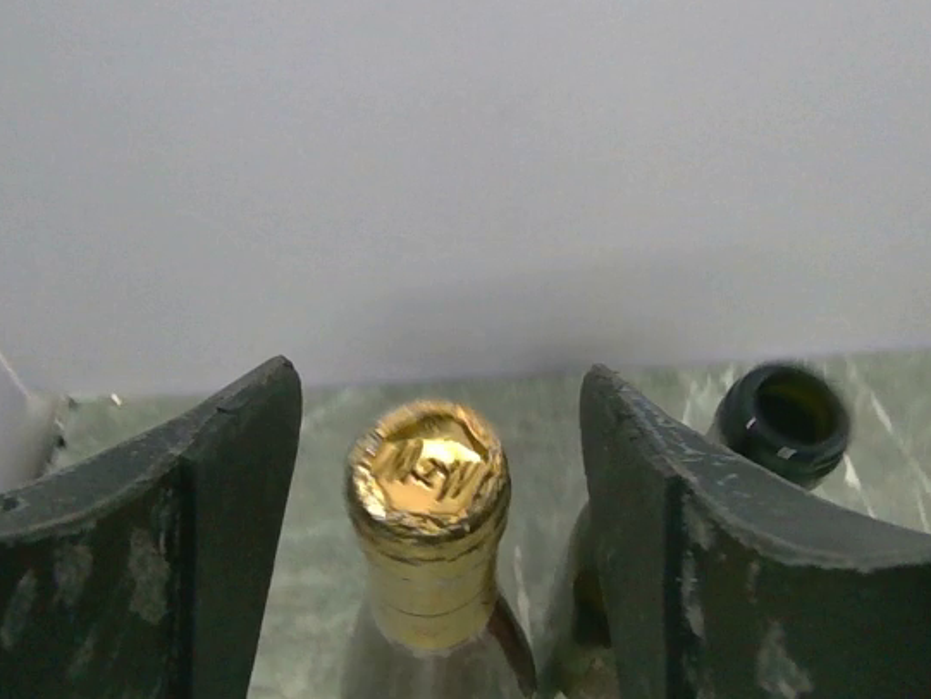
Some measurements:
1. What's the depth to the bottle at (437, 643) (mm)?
156 millimetres.
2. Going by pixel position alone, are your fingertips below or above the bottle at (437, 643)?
Above.
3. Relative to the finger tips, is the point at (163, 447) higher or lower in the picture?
Lower.
